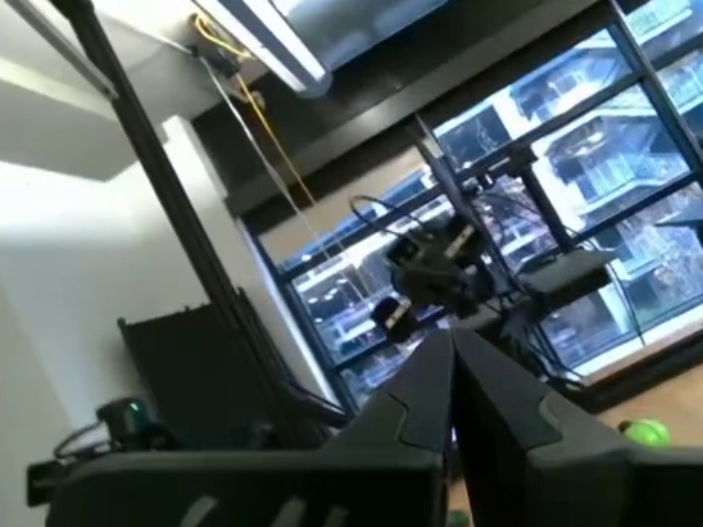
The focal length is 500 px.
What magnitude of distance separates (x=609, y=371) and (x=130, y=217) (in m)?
3.461

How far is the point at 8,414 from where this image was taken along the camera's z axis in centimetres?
246.2

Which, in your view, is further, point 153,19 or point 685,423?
point 153,19

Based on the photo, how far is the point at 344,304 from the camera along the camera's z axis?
3.968m

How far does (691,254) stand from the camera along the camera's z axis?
322.7 cm

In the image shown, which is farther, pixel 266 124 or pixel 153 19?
pixel 266 124

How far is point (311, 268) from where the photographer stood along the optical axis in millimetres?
4033

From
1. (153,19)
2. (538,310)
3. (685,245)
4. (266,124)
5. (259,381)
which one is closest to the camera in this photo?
(259,381)

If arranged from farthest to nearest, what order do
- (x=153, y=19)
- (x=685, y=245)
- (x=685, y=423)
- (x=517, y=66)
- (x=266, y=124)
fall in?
(x=266, y=124), (x=517, y=66), (x=685, y=245), (x=153, y=19), (x=685, y=423)

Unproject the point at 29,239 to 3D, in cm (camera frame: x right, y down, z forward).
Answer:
(-169.1, -12.9, 282.5)

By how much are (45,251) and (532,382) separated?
3251mm

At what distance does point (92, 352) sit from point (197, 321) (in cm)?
58.7

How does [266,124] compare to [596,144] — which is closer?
[596,144]

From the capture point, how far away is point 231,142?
4.047 meters

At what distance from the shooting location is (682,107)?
324.4 centimetres

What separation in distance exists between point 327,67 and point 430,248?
9.948 ft

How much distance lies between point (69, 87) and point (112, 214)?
0.831 metres

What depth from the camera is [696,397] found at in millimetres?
565

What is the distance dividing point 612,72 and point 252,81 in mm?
2688

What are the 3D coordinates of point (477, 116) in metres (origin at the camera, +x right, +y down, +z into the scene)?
(0.962, -1.112, 3.681)

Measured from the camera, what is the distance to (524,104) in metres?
3.586

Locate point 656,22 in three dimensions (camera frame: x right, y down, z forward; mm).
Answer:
(2160, -1718, 3277)

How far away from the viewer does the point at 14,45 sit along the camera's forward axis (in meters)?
2.548
